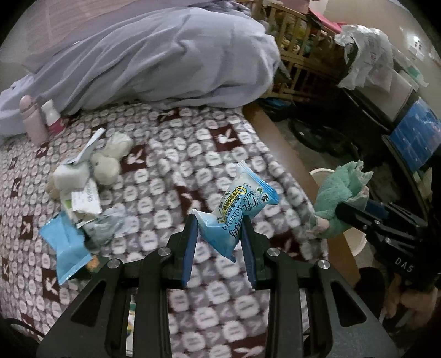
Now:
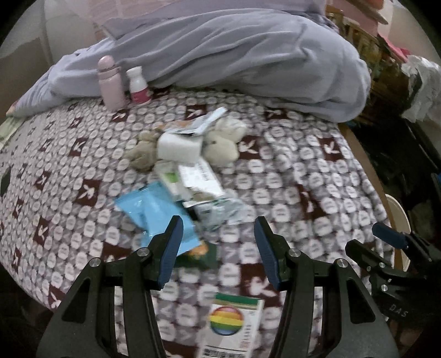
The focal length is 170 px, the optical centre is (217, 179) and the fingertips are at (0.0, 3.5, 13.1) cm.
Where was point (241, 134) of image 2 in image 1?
[123, 148]
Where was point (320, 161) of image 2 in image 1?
[209, 154]
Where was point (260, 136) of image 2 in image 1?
[147, 144]
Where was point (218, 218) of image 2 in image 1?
[104, 233]
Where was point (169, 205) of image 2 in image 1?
[70, 228]
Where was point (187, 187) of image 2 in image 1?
[74, 211]
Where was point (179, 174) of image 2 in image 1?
[72, 200]
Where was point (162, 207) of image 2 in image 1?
[66, 231]
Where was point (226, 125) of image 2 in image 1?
[112, 142]
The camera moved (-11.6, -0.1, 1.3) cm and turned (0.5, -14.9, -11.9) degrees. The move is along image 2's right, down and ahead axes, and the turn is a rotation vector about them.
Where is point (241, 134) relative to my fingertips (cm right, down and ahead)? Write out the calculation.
In image 1: (123, 148)
Lens distortion: too large to triangulate
Depth: about 27.9 cm
Right of the camera: about 3.9 cm
Down from the camera: about -7.6 cm
From the fingertips = (right, down, depth) - fingertips = (3.9, -7.6, 27.9) - (0.0, 3.5, 13.1) = (3.9, -11.1, 14.8) cm
Would closing now pinch that exact spot? no
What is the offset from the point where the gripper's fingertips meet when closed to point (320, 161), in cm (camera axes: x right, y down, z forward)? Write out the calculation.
In image 1: (209, 154)
Lens distortion: too large to triangulate
Depth: about 26.4 cm
Right of the camera: about 18.4 cm
Down from the camera: about -3.2 cm
From the fingertips = (right, down, depth) - fingertips = (18.4, -3.2, 26.4) - (0.0, 3.5, 13.1) = (18.4, -6.7, 13.3) cm
Would closing now pinch that exact spot? no
